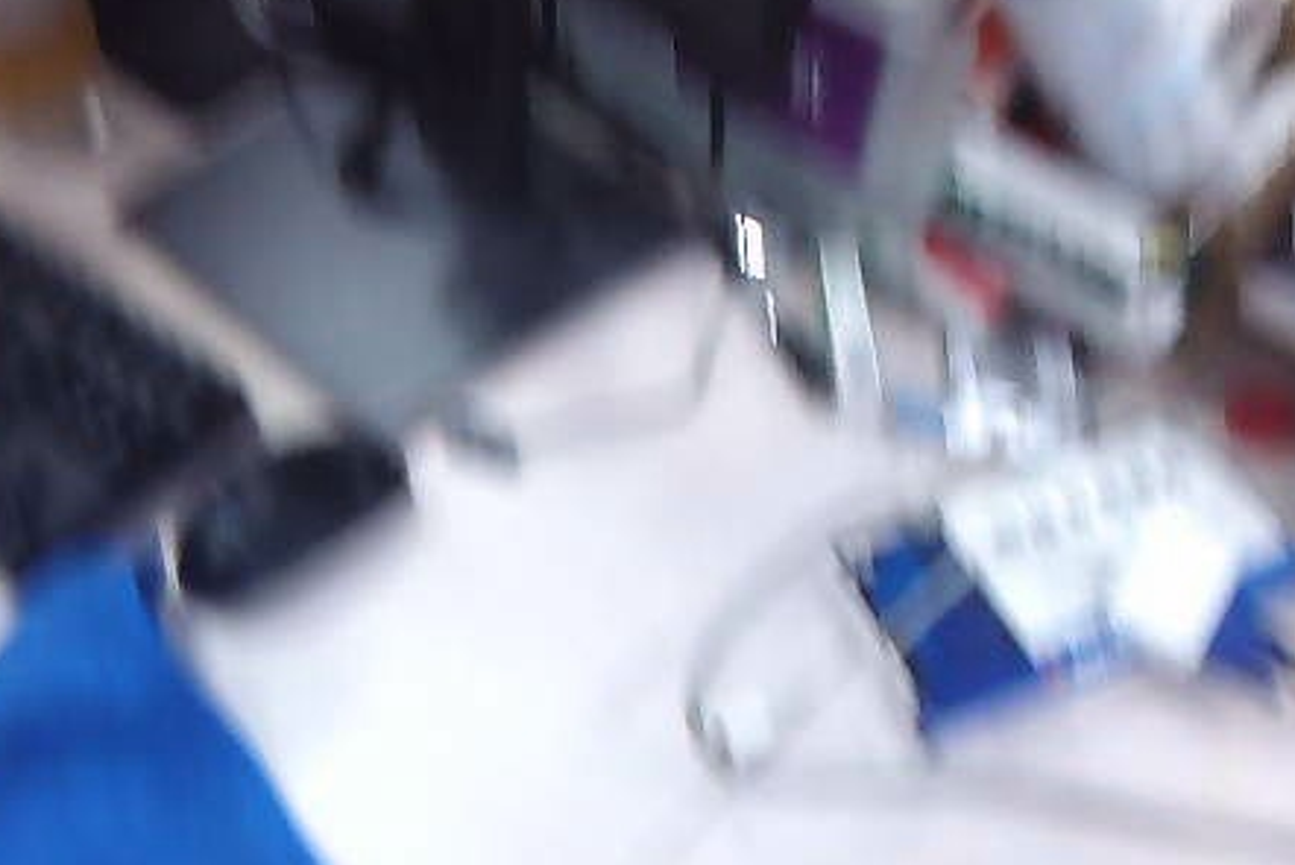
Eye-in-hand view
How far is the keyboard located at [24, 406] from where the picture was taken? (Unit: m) 0.604 metres
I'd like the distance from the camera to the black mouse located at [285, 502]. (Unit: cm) 57.9 centimetres
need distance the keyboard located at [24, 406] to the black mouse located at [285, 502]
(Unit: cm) 13.3 centimetres
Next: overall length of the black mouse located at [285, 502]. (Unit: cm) 10.4 centimetres
